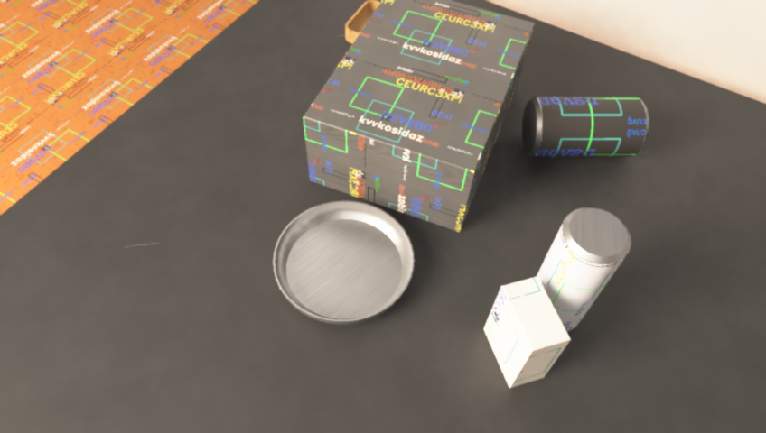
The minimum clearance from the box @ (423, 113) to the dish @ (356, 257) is 18 mm.
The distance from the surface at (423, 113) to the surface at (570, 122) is 168 mm.
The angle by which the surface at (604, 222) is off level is 0°.
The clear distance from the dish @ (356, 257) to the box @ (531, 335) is 80 mm.
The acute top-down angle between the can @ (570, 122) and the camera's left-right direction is 2°.
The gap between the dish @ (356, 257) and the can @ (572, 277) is 111 mm.
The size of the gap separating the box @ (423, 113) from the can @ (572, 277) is 93 mm.
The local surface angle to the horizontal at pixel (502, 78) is 0°.
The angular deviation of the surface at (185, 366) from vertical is 90°.
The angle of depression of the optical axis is 55°.
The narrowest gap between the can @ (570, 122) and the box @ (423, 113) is 19 mm.
